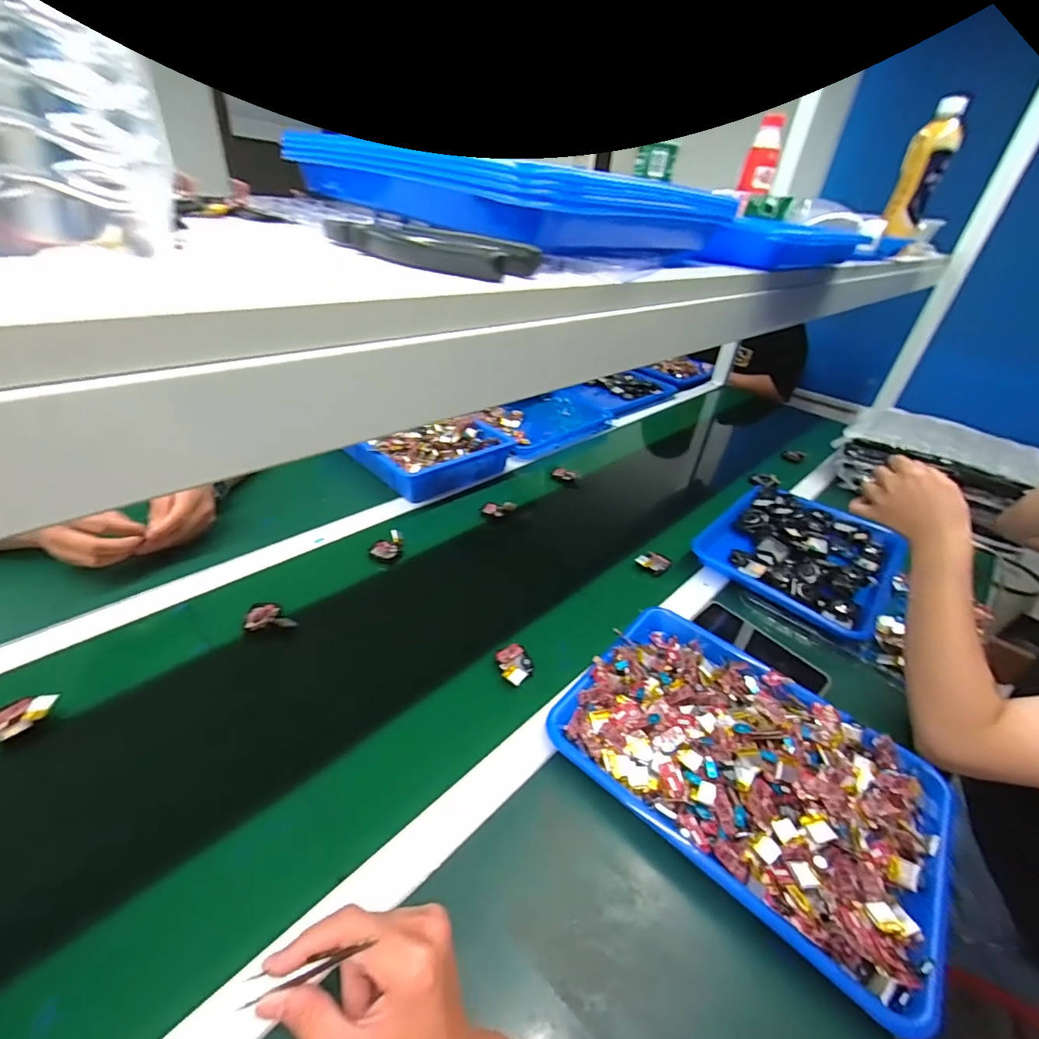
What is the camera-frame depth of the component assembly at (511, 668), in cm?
55.5
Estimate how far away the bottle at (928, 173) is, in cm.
79.4
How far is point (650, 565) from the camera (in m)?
0.727
